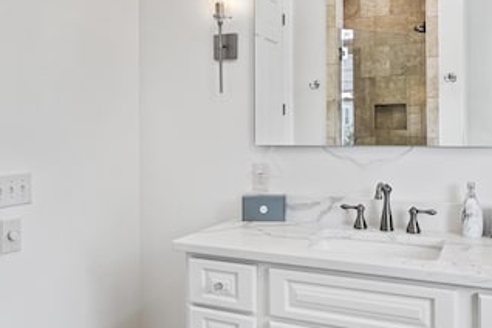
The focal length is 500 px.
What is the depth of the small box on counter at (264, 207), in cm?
218.6
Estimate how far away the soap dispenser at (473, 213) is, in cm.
183.3
